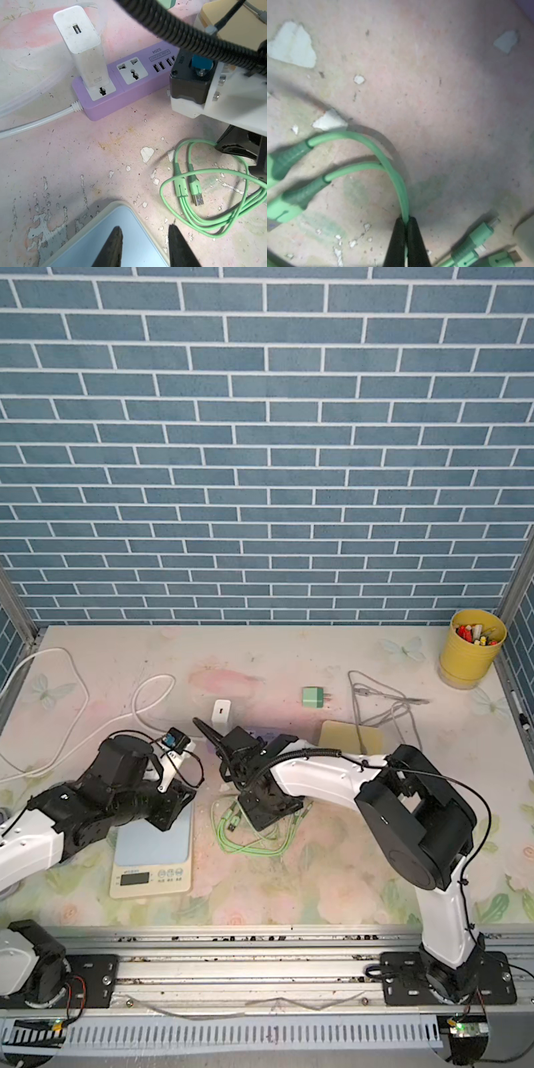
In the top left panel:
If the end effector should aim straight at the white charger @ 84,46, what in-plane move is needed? Left by 6.0cm, up by 10.1cm
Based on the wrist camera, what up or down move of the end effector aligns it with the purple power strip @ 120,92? Up by 5.4cm
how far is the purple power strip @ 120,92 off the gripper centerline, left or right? Left by 3.1cm
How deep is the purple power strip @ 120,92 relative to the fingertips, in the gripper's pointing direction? 13.8cm
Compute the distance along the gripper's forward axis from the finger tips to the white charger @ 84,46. 10.9cm
